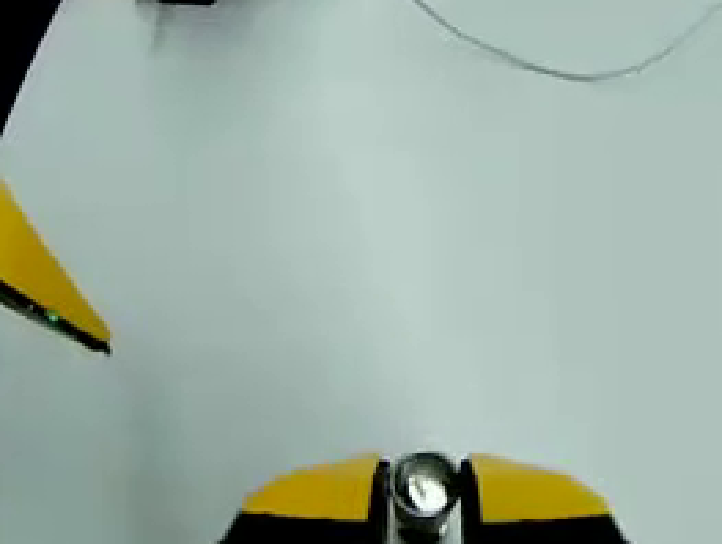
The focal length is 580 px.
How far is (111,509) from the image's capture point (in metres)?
0.181

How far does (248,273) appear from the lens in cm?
23.6

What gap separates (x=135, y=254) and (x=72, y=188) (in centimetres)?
6.2

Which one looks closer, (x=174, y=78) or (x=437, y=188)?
(x=437, y=188)

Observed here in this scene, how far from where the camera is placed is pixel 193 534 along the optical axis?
0.582ft

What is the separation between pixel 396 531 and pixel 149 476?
87 millimetres

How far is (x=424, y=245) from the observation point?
0.238 m

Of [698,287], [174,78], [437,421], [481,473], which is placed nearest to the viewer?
[481,473]

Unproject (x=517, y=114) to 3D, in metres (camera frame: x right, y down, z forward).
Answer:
(0.080, -0.080, 0.280)

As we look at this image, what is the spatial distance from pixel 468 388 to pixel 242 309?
91mm

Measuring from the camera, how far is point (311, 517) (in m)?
0.084

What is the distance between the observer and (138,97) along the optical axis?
0.304 meters

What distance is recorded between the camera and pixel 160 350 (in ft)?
0.711

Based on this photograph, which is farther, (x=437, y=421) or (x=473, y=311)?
(x=473, y=311)

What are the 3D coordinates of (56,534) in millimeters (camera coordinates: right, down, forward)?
(-112, 99, 175)

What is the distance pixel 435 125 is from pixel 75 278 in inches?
7.35

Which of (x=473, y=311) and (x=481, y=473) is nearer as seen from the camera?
(x=481, y=473)

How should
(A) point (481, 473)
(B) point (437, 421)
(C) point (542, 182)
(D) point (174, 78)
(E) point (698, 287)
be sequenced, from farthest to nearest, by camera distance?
(D) point (174, 78)
(C) point (542, 182)
(E) point (698, 287)
(B) point (437, 421)
(A) point (481, 473)

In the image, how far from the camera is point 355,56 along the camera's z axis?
1.027 ft

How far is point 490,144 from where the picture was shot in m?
0.270

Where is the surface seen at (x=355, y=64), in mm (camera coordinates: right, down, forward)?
(-4, -115, 309)

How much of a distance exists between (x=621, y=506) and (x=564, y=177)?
151 mm

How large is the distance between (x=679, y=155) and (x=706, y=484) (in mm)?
169
